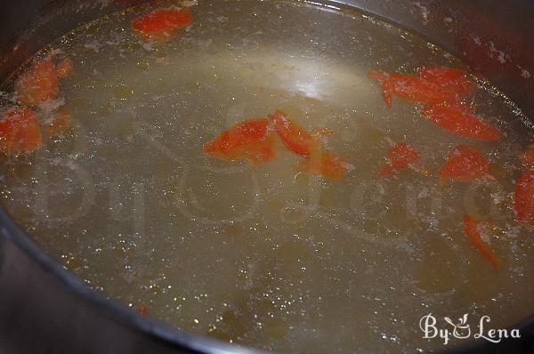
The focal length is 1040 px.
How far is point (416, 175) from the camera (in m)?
0.42
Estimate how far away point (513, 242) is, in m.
0.40
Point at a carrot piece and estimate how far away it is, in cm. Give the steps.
Position in the image: (413, 89)
Opposite edges: (368, 75), (459, 98)
Size in the image = √((459 - 368)² + (98 - 75)²) = 94 px
Actual size ≈ 4.2 cm
Distance = focal length × actual size / size in the image = 1040 × 4.2 / 94 = 46.5 cm
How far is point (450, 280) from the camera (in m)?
0.38
